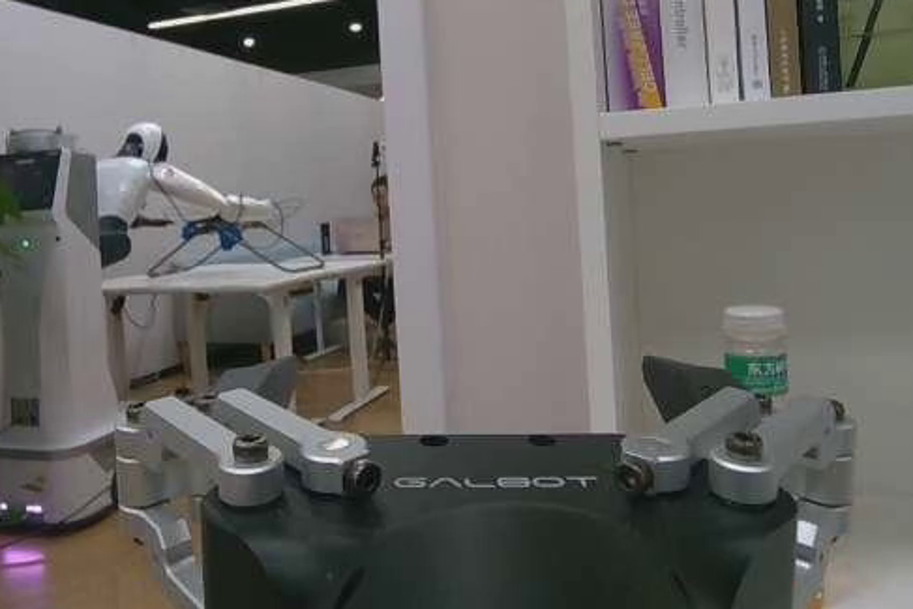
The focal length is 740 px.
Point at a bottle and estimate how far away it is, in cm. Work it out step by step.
Position in the image: (754, 358)
Opposite edges: (724, 360), (786, 356)
Apparent size = sqrt((786 - 724)^2 + (360 - 356)^2) = 62 px
Actual size: about 4.0 cm
Distance = focal length * actual size / apparent size = 740 * 4.0 / 62 = 47.7 cm
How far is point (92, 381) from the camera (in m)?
2.51
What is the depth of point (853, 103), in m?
0.46
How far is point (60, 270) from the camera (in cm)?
240.0
